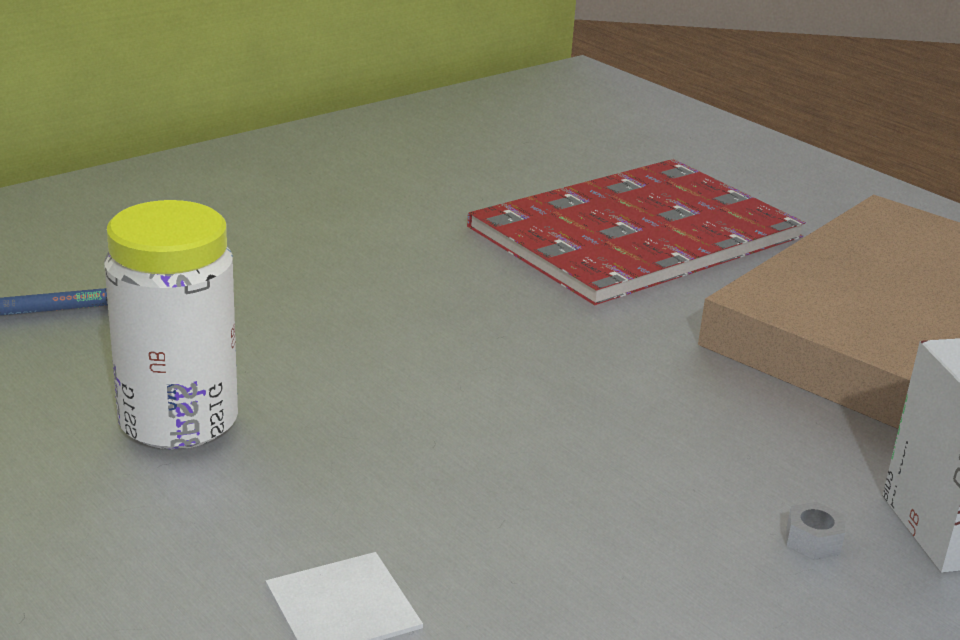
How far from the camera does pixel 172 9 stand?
3.438 feet

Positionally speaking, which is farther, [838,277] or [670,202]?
[670,202]

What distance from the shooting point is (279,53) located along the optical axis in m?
1.129

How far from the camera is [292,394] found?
76.5 cm

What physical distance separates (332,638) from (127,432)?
18.6cm

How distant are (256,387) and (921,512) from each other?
0.359 m

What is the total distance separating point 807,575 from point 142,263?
34.9 cm

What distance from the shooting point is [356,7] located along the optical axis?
116.1 centimetres

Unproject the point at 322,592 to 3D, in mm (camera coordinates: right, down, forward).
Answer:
(-71, 122, 617)

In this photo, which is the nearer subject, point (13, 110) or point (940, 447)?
point (940, 447)

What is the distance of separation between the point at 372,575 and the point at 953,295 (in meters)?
0.423

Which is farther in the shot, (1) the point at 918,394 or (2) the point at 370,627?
(1) the point at 918,394

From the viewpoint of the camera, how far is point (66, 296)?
2.721 ft

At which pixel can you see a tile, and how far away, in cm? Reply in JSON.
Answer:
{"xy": [344, 601], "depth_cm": 61.3}

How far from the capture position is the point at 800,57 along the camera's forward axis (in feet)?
12.375

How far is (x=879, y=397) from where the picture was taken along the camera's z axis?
769 millimetres

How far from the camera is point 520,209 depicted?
3.193ft

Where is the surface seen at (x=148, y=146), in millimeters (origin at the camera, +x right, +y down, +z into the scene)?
(-261, -137, 1083)
